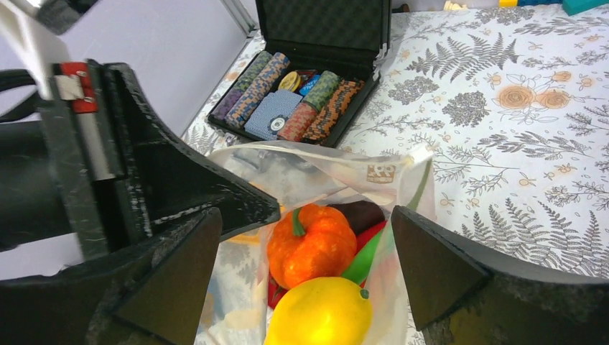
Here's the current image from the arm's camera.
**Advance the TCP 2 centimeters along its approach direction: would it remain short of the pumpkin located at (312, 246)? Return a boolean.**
true

